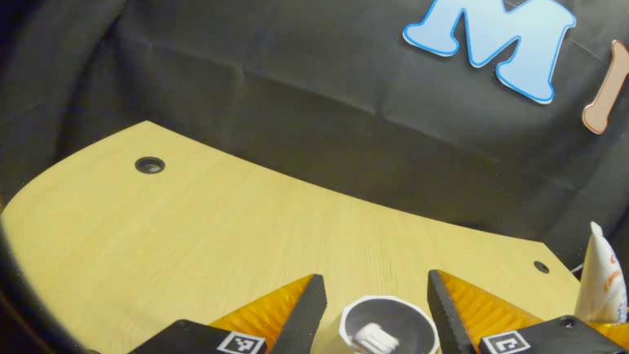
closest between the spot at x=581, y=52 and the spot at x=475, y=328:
the spot at x=475, y=328
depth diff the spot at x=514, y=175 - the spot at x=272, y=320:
42.8 cm
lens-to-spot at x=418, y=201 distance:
58.5 cm
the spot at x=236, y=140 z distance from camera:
58.9 cm
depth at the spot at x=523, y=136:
47.7 cm
